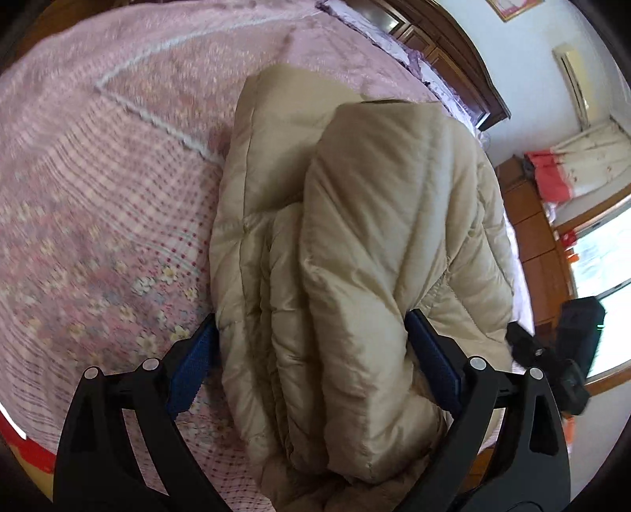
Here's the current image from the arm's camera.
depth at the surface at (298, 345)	0.08 m.
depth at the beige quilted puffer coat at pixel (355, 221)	0.09 m.
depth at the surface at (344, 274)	0.08 m.
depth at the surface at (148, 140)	0.12 m.
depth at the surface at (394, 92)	0.52 m.
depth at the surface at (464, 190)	0.11 m.
